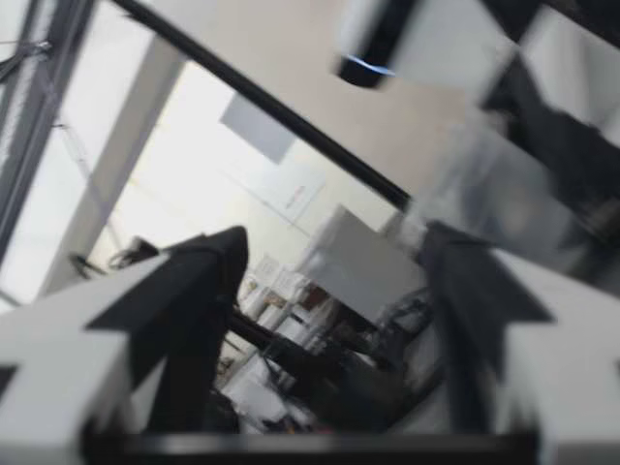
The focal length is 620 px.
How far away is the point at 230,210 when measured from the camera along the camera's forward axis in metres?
2.84

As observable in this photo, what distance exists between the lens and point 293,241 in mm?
2815

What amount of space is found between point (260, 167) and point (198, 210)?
37.4 centimetres

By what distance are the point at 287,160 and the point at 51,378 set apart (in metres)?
2.69

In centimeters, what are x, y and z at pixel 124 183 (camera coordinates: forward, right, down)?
(294.5, -87.0, -27.8)

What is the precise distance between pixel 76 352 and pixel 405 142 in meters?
1.93

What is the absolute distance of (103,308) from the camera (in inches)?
3.06

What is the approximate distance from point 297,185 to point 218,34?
0.95 m

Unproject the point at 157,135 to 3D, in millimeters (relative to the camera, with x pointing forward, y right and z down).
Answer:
(2824, -684, -488)

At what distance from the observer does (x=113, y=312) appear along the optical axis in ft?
0.25

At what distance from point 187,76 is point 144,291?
2.77 metres

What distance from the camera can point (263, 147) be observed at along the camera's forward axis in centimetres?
272.7

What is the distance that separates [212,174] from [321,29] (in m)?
1.12

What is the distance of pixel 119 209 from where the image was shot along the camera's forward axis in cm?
297.2

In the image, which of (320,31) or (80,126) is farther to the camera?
(80,126)

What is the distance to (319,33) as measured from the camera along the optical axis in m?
1.86

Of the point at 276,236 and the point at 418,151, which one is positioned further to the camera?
the point at 276,236

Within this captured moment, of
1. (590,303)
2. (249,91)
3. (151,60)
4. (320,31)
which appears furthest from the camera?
(151,60)

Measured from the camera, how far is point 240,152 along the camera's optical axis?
275.6 centimetres

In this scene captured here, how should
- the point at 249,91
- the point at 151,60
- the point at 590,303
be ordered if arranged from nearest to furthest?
the point at 590,303
the point at 249,91
the point at 151,60

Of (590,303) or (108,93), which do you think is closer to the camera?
(590,303)

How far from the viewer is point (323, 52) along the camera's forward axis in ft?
6.16

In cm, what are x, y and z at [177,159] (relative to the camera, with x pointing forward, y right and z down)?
(283.4, -59.3, -37.8)
